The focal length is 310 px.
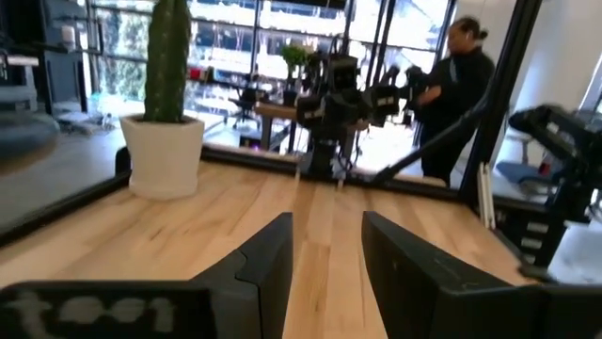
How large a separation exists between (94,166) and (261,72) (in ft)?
6.649

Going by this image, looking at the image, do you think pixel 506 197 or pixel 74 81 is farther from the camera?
pixel 74 81

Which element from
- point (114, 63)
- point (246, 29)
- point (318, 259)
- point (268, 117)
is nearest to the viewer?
point (318, 259)

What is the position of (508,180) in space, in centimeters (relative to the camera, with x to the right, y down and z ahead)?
(186.4, 7.1, 274.0)

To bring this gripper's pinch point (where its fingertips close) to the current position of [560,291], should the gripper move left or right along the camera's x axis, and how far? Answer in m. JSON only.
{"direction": "right", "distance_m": 0.021}

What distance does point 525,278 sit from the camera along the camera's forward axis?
0.464 metres

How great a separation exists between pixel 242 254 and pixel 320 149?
68.2 cm

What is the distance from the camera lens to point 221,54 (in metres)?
3.689

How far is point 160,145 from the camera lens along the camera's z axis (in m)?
0.511

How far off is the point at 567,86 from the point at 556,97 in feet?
0.339

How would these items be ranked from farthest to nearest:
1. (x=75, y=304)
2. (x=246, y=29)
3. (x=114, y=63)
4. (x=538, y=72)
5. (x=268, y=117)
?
(x=114, y=63)
(x=246, y=29)
(x=538, y=72)
(x=268, y=117)
(x=75, y=304)

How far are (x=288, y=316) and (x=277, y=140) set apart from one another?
82.11 inches

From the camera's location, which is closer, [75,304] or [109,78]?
[75,304]

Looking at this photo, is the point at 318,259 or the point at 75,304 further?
the point at 318,259

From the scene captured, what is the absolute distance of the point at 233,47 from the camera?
364.4cm

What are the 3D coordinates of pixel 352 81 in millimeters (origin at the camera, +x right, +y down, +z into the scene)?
(93, -171, 572)

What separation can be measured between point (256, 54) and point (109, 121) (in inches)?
81.14

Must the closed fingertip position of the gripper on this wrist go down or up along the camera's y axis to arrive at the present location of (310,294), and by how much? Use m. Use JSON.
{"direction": "down", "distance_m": 0.128}

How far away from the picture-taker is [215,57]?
3.712 meters

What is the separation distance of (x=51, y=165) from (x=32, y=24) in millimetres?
1746

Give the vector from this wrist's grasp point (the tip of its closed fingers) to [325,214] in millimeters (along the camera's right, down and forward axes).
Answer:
(34, 61, 476)

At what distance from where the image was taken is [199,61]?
375.7 centimetres

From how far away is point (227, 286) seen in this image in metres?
0.058

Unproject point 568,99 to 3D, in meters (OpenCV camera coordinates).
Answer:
(2.111, -0.581, 2.394)

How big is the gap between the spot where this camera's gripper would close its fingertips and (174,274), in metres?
0.325

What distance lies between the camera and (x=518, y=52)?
59.9 cm

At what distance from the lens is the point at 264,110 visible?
1.962 meters
